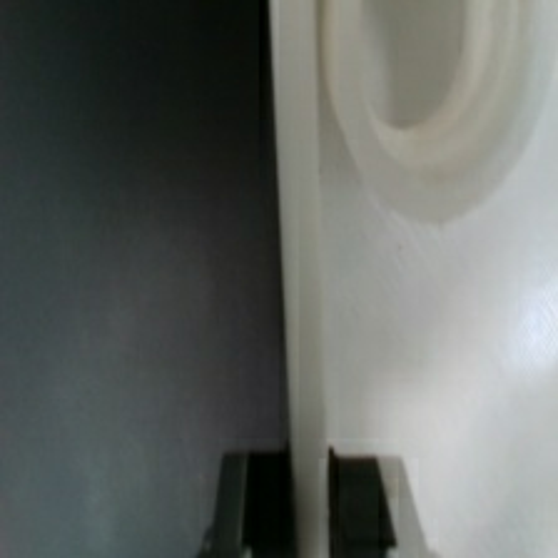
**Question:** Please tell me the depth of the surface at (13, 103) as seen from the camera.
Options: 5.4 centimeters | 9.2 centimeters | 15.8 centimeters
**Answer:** 9.2 centimeters

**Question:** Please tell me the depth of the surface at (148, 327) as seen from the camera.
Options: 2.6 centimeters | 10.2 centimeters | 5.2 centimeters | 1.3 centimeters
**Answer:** 10.2 centimeters

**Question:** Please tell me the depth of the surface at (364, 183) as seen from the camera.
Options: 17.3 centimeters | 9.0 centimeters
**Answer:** 9.0 centimeters

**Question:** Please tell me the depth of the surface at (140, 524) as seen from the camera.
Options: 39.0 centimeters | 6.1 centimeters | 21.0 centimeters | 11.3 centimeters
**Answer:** 11.3 centimeters

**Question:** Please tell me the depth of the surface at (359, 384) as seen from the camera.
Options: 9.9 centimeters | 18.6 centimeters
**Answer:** 9.9 centimeters

